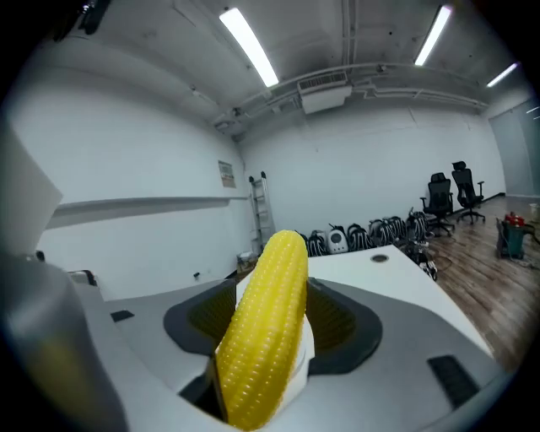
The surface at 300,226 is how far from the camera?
2.73 m from the camera.
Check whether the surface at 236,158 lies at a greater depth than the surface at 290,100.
yes
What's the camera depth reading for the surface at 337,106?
Around 2.10 m.
